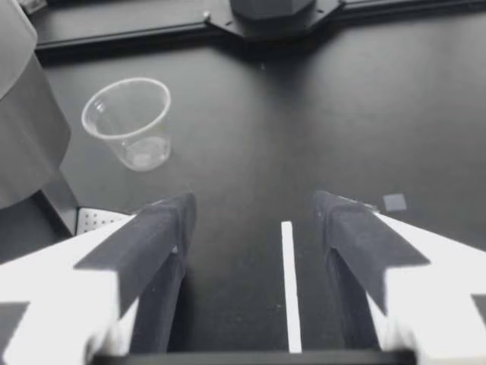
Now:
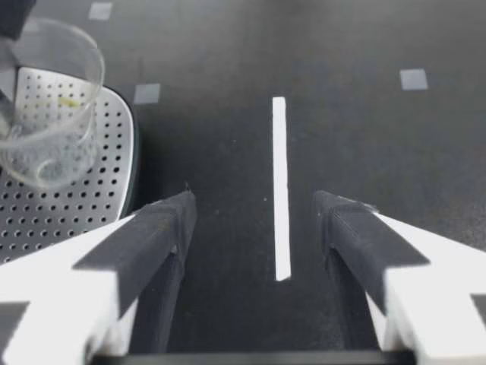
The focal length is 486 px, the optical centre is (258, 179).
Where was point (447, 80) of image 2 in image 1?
[420, 200]
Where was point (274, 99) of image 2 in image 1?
[282, 223]
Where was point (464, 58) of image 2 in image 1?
[432, 182]
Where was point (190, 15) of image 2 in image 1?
[212, 160]
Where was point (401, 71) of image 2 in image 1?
[382, 195]
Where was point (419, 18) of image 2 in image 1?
[393, 153]
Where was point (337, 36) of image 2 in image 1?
[329, 171]
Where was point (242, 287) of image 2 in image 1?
out of view
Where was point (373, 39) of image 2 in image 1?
[358, 171]
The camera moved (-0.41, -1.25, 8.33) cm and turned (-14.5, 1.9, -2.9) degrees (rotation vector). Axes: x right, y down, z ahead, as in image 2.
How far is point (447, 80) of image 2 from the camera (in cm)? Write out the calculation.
Match in image 1: (420, 200)
Lens distortion: small
With the camera's turn undone = (420, 200) rotated by (14.5, -1.9, 2.9) degrees = (407, 84)
Disparity in x = 407 - 447 = -40 px
Pixels from centre = 407 - 258 = 149 px
Depth = (focal length * move right - pixels from centre * move ahead) / disparity = (486 * (-0.41) - 149 * 8.33) / (-40) = (-199.26 - 1241.17) / (-40) = -1440.43 / (-40) = 36.0 cm
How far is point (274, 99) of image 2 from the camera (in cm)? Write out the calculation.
Match in image 1: (282, 223)
Lens distortion: small
With the camera's turn undone = (282, 223) rotated by (14.5, -1.9, 2.9) degrees = (267, 100)
Disparity in x = 267 - 274 = -7 px, too small to triangulate
Depth by eye: about 36.3 cm
